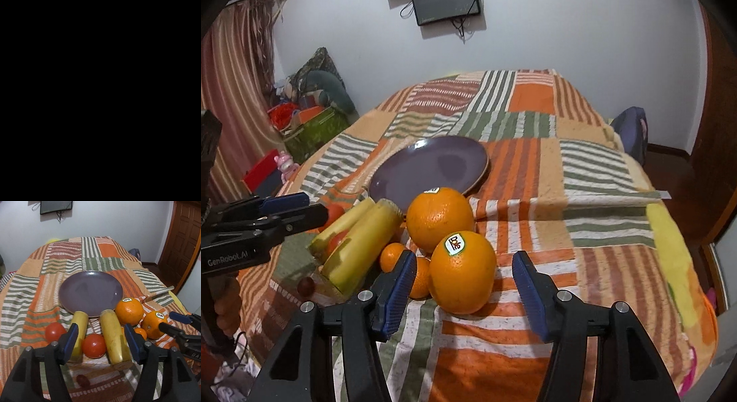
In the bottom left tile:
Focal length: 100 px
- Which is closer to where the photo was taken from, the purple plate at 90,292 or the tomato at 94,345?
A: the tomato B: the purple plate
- A
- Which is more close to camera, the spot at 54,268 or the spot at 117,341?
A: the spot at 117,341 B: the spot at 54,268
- A
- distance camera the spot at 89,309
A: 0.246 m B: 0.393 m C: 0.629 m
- A
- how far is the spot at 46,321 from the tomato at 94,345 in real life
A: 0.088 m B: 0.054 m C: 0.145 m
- C
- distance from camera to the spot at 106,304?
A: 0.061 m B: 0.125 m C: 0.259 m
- C
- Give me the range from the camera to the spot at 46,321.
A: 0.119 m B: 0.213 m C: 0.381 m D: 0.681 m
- B
